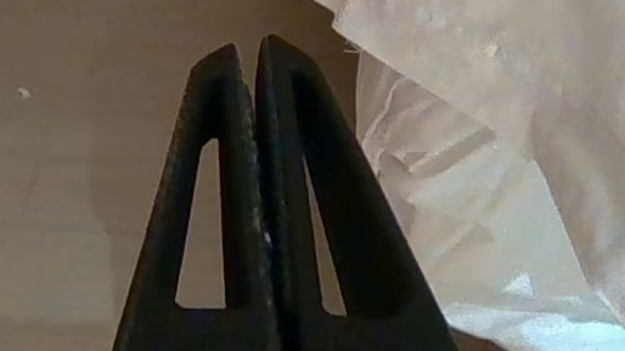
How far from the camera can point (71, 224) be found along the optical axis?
3.365 feet

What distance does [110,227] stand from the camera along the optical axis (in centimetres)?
102.7

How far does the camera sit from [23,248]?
3.252ft

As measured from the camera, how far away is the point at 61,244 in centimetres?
100.1

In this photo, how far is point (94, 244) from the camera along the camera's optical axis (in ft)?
3.31

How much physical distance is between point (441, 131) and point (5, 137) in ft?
2.65

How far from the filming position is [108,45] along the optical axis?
1257 millimetres

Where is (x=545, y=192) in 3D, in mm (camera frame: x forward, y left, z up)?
(468, -126, -8)

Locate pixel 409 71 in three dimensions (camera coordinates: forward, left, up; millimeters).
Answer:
(483, -56, 63)

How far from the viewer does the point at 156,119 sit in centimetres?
116.2

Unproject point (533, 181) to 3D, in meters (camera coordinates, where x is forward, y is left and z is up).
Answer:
(0.470, -0.121, -0.002)

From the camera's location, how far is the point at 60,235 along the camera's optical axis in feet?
3.32

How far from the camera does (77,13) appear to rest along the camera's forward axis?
130.0cm

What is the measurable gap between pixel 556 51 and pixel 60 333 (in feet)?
2.35
